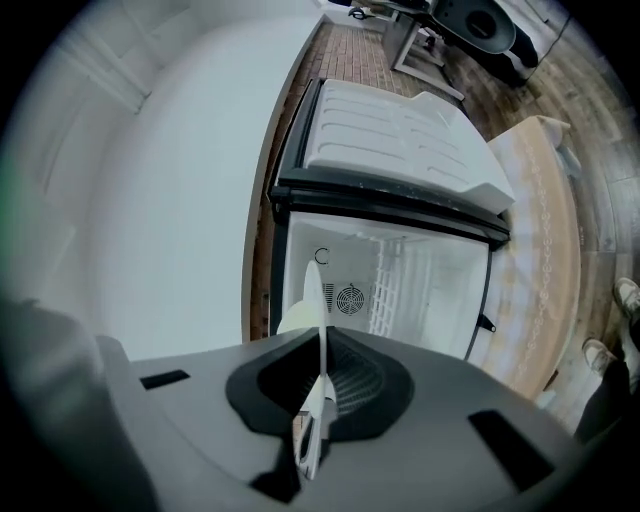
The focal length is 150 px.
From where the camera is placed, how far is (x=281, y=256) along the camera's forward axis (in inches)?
8.43

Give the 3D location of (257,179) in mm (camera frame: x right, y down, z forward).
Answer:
(-250, -295, 527)

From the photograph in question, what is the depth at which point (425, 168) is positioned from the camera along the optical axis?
0.206 m

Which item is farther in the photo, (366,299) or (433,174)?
(366,299)

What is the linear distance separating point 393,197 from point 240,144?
2.161 ft

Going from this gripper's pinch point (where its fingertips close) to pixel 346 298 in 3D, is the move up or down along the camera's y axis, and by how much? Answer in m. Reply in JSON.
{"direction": "down", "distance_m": 0.073}

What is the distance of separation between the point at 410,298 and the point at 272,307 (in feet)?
1.428

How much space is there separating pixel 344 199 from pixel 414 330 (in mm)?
507

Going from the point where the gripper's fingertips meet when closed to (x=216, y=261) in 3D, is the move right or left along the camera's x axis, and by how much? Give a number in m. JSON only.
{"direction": "left", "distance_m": 0.382}

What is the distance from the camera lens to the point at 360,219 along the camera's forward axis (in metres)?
0.216

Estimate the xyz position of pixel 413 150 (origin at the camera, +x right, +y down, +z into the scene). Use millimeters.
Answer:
(164, -188, 214)

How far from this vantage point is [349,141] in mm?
200

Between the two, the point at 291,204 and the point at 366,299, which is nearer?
the point at 291,204

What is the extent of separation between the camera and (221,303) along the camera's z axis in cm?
49.3

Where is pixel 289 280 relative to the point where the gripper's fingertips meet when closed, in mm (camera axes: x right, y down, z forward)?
(-41, -15, 112)

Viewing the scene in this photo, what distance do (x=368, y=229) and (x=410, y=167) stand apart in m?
0.124

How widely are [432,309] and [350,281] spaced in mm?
284

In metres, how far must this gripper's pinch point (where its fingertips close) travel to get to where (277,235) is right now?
0.145

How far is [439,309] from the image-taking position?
0.371m

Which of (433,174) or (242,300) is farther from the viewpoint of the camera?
(242,300)

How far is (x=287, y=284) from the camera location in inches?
8.54

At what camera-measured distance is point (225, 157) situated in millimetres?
493

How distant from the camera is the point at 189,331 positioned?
0.481m

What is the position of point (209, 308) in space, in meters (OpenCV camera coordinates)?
(-0.435, 0.207, 0.490)

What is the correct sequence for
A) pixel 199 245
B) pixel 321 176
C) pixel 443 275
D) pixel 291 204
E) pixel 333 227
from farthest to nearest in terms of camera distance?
pixel 199 245
pixel 443 275
pixel 333 227
pixel 291 204
pixel 321 176

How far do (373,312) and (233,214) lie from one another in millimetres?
584

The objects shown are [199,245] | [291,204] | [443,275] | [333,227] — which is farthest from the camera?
[199,245]
